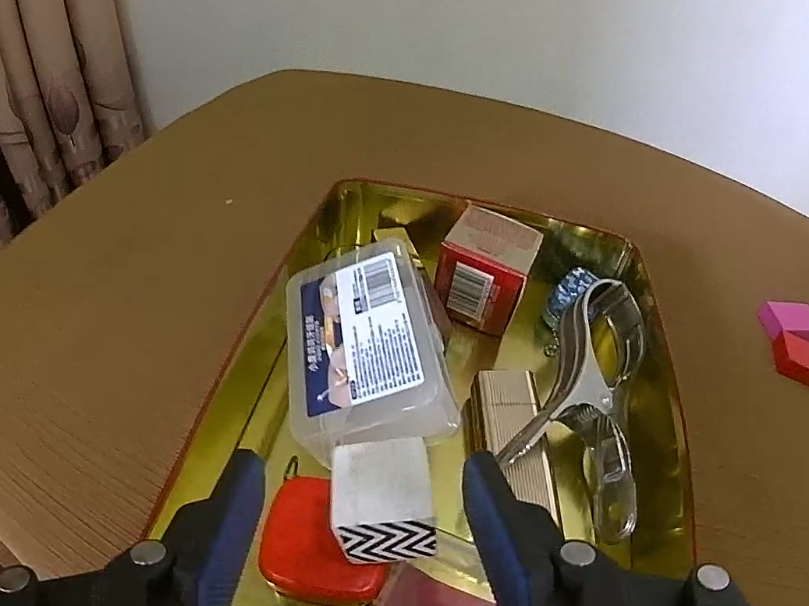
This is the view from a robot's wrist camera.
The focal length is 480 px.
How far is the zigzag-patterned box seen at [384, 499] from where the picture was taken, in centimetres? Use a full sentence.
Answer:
Looking through the camera, the zigzag-patterned box seen at [384, 499] is about 13.3 cm away.
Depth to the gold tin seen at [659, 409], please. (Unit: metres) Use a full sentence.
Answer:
The gold tin seen at [659, 409] appears at a camera distance of 0.177 m.
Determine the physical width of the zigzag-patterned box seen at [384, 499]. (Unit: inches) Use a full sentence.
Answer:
The width of the zigzag-patterned box seen at [384, 499] is 1.2 in.
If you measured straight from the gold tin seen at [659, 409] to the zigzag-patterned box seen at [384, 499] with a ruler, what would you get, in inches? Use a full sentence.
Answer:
The distance from the gold tin seen at [659, 409] to the zigzag-patterned box seen at [384, 499] is 5.1 in.
